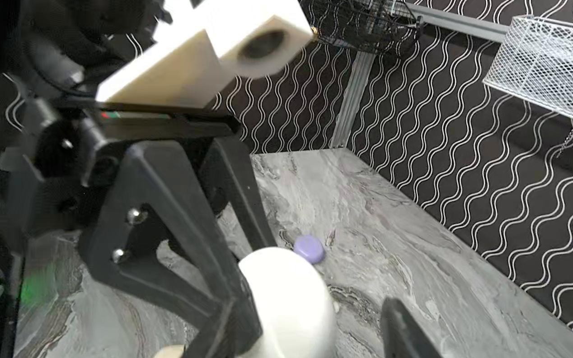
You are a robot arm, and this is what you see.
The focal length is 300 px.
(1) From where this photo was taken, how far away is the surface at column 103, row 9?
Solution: around 0.153 m
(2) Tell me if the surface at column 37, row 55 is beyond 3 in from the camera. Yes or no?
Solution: yes
